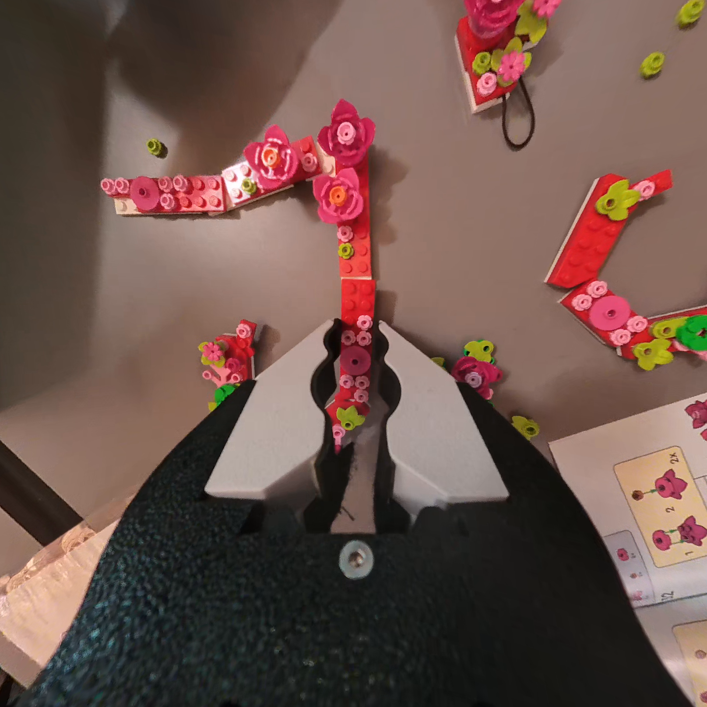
For the spot at 25,368 and the spot at 589,367, whose distance to the camera is larger? Answer in a sentence. -> From the camera's viewpoint, the farther of the spot at 25,368 and the spot at 589,367 is the spot at 25,368.
Less than 8.5 centimeters between the lens and the spot at 359,390? -> no
I want to know how far the spot at 372,331 is from the camera. Answer in a sentence. -> The estimated depth of the spot at 372,331 from the camera is 15.6 centimeters.
Is the distance from the camera to the spot at 159,53 smaller than the distance from the camera to the spot at 455,493? -> no
For this image, determine the depth of the spot at 287,271. Tell me briefly. -> The scene depth at the spot at 287,271 is 16.2 centimeters.
